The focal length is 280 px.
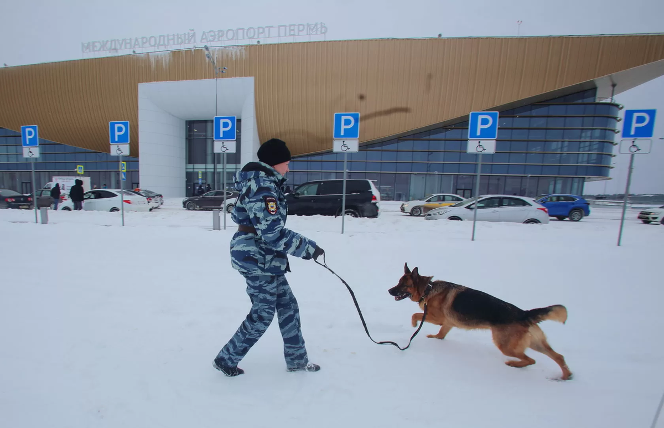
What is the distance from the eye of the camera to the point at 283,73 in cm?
2466

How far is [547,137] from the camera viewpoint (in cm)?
2614

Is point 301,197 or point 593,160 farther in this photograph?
point 593,160

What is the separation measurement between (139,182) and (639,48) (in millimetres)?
45236

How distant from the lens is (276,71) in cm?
2466

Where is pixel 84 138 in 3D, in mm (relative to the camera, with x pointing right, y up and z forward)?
(-26782, 8139, 30609)

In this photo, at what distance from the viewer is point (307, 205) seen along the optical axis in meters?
12.0

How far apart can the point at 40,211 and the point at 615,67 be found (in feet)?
117

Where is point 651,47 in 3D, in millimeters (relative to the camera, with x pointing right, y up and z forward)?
(24083, 12552, 21328)

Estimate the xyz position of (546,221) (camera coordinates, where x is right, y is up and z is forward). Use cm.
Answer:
(833, -30, 1099)

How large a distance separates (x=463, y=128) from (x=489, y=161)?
4112 millimetres

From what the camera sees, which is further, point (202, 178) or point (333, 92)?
point (202, 178)

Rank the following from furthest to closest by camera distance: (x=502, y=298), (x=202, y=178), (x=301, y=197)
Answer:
(x=202, y=178), (x=301, y=197), (x=502, y=298)

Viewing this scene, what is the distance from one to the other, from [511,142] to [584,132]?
6.21 m

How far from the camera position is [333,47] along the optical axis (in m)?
23.8

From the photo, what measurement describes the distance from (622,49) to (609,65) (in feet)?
4.38

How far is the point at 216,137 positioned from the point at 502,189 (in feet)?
91.1

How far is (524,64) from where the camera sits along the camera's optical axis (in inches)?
898

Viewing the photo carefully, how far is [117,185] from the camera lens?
33.0 m

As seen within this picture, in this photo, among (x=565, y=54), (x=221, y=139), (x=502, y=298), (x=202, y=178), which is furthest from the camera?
(x=202, y=178)

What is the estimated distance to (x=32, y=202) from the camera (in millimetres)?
16828

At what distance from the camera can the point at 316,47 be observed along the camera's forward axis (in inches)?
944

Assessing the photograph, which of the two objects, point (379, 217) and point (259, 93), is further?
point (259, 93)
